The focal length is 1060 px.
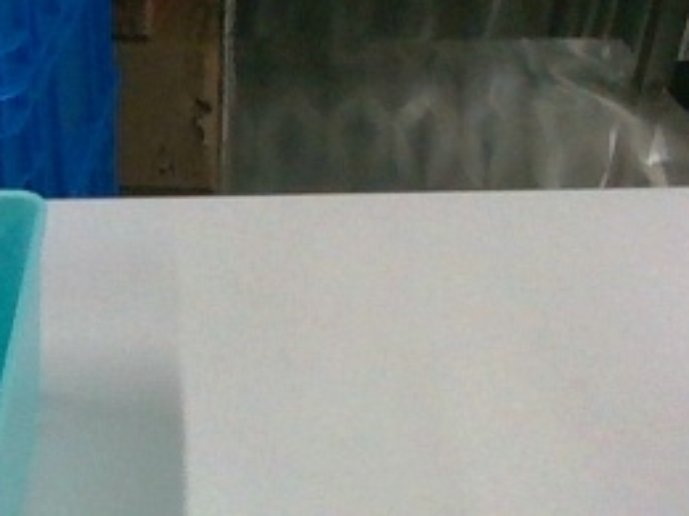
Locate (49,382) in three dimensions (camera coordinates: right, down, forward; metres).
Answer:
(-0.139, 0.059, 0.490)

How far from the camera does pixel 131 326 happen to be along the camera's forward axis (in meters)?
0.53

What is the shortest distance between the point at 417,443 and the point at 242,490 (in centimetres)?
8.5

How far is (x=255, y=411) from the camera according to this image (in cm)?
49.4

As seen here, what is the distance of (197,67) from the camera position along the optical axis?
108.6 cm

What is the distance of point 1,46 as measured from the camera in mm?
629

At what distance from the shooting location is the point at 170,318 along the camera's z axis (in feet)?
1.78

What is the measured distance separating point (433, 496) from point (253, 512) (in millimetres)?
77

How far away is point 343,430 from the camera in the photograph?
0.49 metres

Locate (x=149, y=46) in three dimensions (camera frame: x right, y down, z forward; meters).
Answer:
(-0.199, -0.215, 1.061)

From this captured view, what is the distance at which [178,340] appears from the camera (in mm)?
529

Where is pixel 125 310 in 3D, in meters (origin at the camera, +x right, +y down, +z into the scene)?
(-0.114, 0.028, 0.544)

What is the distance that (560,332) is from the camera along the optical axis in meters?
0.57

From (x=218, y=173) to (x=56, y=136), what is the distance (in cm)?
39.3

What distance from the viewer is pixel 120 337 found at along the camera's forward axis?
0.53 m
